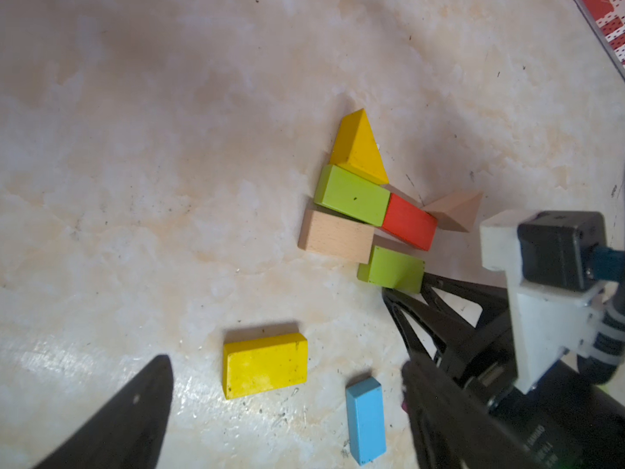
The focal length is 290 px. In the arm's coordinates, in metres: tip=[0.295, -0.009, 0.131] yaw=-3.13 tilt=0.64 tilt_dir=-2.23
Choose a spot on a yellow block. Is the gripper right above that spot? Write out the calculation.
Yellow block: at (267, 364)
Spot straight below the gripper: (215, 286)
Offset right in the picture ≈ 0.033 m
Offset up in the picture ≈ -0.051 m
Picture right, in the arm's axes = (cos(yaw), sin(yaw)) = (cos(-3.13), sin(-3.13)) = (-1.000, -0.012)
Picture up, in the arm's axes = (-sin(yaw), cos(yaw)) = (0.012, -1.000)
Move = offset right × picture right + offset up × picture up = 0.033 × (-1.000, -0.012) + (-0.051) × (0.012, -1.000) = (-0.034, 0.051) m
Goal = tip + move = (0.295, -0.009) + (-0.034, 0.051) = (0.261, 0.042) m
Length of the move = √((-0.034)² + 0.051²) = 0.061 m
Lined up (within 0.02 m)? 0.061 ≥ 0.02, so no
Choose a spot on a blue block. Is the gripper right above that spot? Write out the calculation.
Blue block: at (364, 420)
Spot straight below the gripper: (215, 286)
Offset right in the picture ≈ 0.120 m
Offset up in the picture ≈ -0.113 m
Picture right, in the arm's axes = (cos(yaw), sin(yaw)) = (cos(-3.13), sin(-3.13)) = (-1.000, -0.012)
Picture up, in the arm's axes = (-sin(yaw), cos(yaw)) = (0.012, -1.000)
Move = offset right × picture right + offset up × picture up = 0.120 × (-1.000, -0.012) + (-0.113) × (0.012, -1.000) = (-0.121, 0.112) m
Goal = tip + move = (0.295, -0.009) + (-0.121, 0.112) = (0.174, 0.103) m
Length of the move = √((-0.121)² + 0.112²) = 0.165 m
Lined up (within 0.02 m)? 0.165 ≥ 0.02, so no
